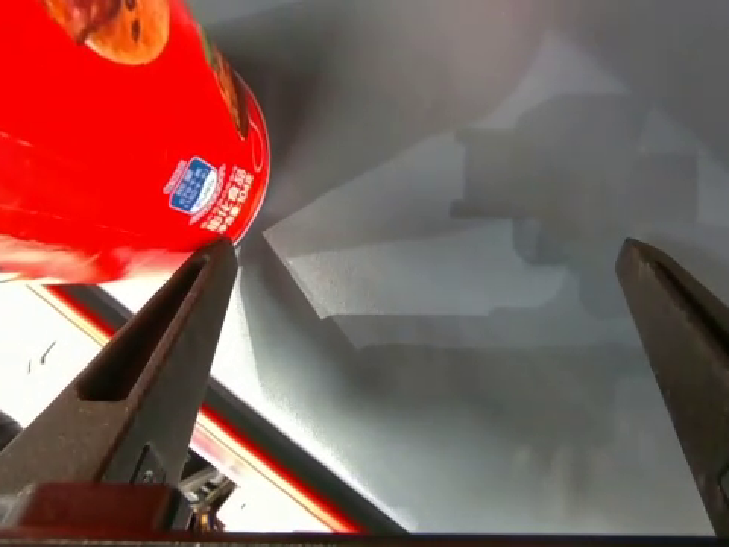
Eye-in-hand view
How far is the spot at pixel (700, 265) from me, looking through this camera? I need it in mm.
Around 132mm.
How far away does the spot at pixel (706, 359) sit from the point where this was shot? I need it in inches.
Around 3.3in.
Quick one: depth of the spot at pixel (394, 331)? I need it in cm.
Around 13.4cm.
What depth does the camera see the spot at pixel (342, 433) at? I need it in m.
Around 0.135m.
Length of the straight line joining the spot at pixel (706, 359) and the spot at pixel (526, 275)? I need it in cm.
Around 5.5cm.
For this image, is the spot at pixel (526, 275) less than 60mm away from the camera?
No.
